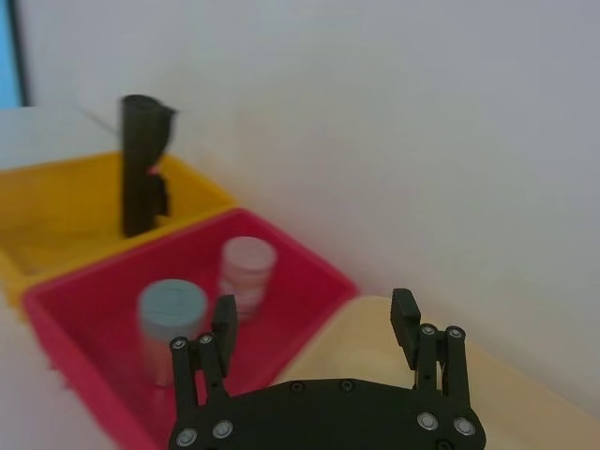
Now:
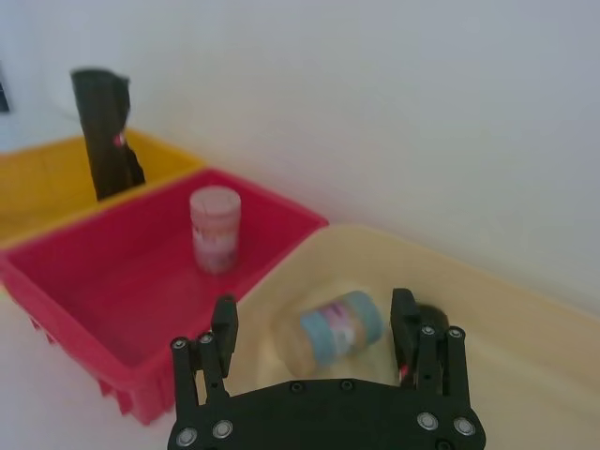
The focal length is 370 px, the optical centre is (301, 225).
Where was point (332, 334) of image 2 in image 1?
hidden
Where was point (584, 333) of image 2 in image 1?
out of view
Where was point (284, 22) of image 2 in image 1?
[342, 81]
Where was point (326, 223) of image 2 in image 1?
[359, 291]
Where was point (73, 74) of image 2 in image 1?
[123, 99]
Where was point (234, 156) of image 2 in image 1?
[264, 196]
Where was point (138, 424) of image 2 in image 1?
out of view
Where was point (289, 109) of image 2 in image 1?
[331, 164]
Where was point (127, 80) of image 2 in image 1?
[173, 111]
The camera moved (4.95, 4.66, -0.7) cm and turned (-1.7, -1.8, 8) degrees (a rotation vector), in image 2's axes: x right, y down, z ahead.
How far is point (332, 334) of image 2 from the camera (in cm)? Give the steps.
Same point in image 1: hidden, so can't triangulate
Depth ≈ 29.4 cm
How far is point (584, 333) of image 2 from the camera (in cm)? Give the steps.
Same point in image 1: out of view, so can't triangulate
Depth ≈ 29.5 cm
